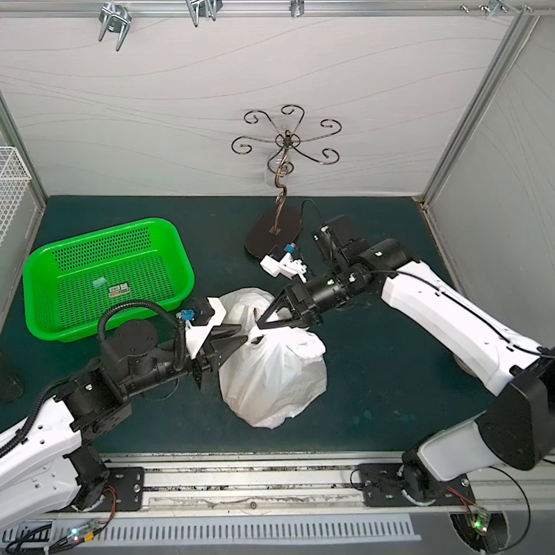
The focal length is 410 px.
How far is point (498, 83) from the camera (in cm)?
95.7
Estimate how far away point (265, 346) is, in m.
0.67
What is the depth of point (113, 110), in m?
1.03
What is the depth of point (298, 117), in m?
0.96
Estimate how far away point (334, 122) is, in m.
0.94
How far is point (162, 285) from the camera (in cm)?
103.9
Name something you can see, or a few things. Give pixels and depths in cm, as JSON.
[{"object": "bronze scroll hanger stand", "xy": [275, 232], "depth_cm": 113.1}]
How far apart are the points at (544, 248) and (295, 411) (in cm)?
60.7
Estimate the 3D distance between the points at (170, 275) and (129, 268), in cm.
11.3
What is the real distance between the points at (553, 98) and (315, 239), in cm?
61.2
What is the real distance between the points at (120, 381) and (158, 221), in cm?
57.3
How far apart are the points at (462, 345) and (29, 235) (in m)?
1.12
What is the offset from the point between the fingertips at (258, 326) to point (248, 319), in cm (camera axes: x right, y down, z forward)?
-1.4, -0.5, 3.0
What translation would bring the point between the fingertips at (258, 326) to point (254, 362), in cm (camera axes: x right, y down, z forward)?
-0.7, 6.2, -0.3
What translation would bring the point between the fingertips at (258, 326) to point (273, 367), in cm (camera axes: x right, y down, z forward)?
2.3, 6.5, -1.7
